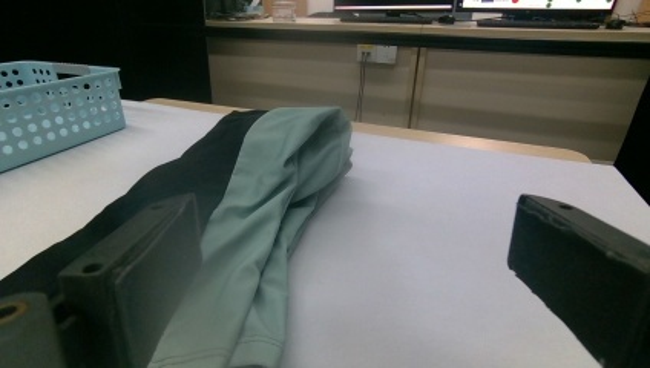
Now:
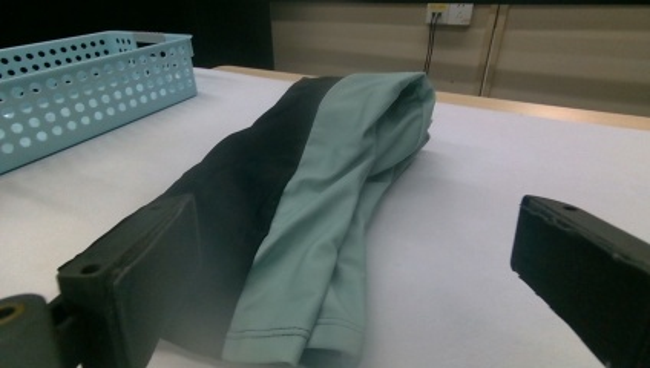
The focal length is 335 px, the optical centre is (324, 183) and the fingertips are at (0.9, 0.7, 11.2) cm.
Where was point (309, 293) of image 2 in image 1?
[232, 314]
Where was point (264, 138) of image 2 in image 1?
[191, 169]
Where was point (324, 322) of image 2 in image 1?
[245, 341]
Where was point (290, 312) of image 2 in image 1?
[212, 334]
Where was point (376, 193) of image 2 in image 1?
[299, 218]
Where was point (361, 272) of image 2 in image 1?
[283, 291]
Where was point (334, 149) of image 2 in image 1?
[259, 177]
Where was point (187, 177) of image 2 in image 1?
[109, 209]
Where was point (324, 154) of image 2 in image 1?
[249, 182]
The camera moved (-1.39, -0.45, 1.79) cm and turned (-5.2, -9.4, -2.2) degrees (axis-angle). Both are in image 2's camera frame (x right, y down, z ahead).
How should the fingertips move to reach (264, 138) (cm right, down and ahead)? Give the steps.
In image 1: (191, 169)
Lens distortion: small, but the point shifts too little to triangulate reliably
Estimated depth ~ 25.9 cm
Right of the camera = (x - centre x) * depth / focal length = (264 - 324) * 25.9 / 335 = -4.6 cm
Down from the camera = (y - centre y) * depth / focal length = (138 - 183) * 25.9 / 335 = -3.5 cm
Offset = (right, down, depth) - fingertips = (-4.6, -3.5, 25.9) - (0.9, 0.7, 11.2) = (-5.5, -4.2, 14.7) cm
Between the fingers? no
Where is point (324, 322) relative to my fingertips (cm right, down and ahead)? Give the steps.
In image 1: (245, 341)
Lens distortion: small
Corrected for the turn = (245, 341) rotated by (5.2, 9.4, 2.2) degrees = (298, 300)
Shift in x = 298 - 324 = -26 px
Pixels from centre = 298 - 324 = -26 px
Depth = (focal length * move right - pixels from centre * move ahead) / shift = (335 * (-1.39) - (-26) * 1.79) / (-26) = (-465.65 - (-46.54)) / (-26) = -419.11 / (-26) = 16.1 cm
Right of the camera = (x - centre x) * depth / focal length = (324 - 324) * 16.1 / 335 = 0.0 cm
Down from the camera = (y - centre y) * depth / focal length = (322 - 183) * 16.1 / 335 = 6.7 cm
Offset = (right, down, depth) - fingertips = (0.0, 6.7, 16.1) - (0.9, 0.7, 11.2) = (-0.9, 6.0, 4.9) cm
Between the fingers? no
